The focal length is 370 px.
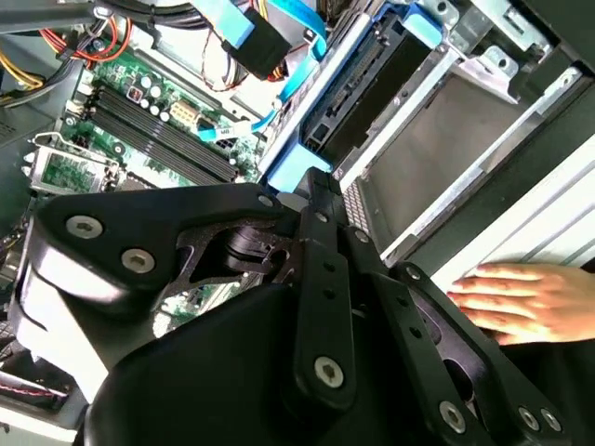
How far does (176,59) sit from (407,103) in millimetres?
211

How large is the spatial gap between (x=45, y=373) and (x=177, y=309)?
15.3 cm

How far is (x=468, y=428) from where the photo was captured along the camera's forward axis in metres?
0.07

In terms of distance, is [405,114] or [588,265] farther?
[588,265]

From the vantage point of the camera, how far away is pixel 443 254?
184 millimetres

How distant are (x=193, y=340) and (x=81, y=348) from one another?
0.067 ft

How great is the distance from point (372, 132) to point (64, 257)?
0.14 m

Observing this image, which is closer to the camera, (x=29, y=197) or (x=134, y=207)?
(x=134, y=207)

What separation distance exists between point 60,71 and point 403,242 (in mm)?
286

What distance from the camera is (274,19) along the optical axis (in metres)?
0.28

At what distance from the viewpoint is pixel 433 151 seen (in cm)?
25.0

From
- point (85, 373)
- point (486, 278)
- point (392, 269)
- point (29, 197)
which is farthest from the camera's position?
point (486, 278)

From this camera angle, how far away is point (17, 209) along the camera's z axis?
0.35m

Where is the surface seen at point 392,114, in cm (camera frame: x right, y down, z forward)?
(4.5, -5.0, 17.1)

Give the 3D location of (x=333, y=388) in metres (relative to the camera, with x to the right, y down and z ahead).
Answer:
(0.006, 0.029, 0.062)

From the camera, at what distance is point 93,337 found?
65mm

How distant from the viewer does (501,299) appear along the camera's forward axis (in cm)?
37.9

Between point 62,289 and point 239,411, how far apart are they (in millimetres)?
40

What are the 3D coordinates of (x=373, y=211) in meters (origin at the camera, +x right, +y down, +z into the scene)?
(0.059, -0.008, 0.282)

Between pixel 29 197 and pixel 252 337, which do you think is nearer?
pixel 252 337

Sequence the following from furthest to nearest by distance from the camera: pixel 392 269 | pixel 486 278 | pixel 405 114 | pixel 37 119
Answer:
pixel 486 278, pixel 37 119, pixel 405 114, pixel 392 269

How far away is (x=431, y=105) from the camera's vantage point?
0.959 ft

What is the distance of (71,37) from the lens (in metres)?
0.25
